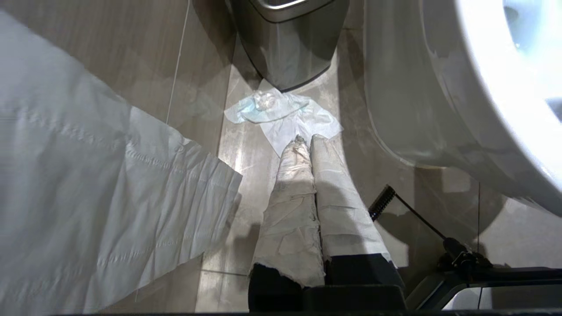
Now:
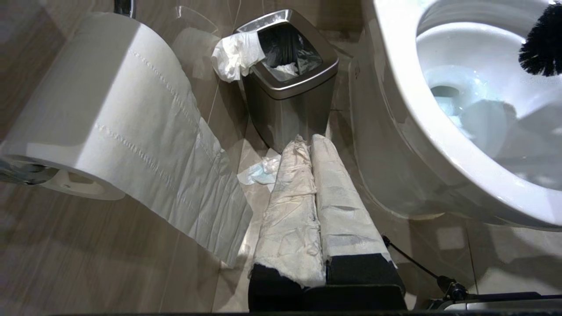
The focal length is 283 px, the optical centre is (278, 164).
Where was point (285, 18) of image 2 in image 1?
out of view
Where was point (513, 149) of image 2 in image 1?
out of view
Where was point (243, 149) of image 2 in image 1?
[231, 79]
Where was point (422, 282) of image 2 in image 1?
[423, 234]
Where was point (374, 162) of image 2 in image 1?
[389, 103]
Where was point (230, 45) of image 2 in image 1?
out of view
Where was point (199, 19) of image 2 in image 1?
out of view
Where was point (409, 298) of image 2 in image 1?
[408, 249]
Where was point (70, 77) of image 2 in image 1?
out of view
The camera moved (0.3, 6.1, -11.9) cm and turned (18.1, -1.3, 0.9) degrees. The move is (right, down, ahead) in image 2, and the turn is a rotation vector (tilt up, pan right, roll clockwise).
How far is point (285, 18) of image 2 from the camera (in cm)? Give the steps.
In image 1: out of view, so can't triangulate
Depth ≈ 66.1 cm
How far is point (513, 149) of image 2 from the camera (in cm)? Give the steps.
In image 1: out of view, so can't triangulate
Depth ≈ 48.5 cm
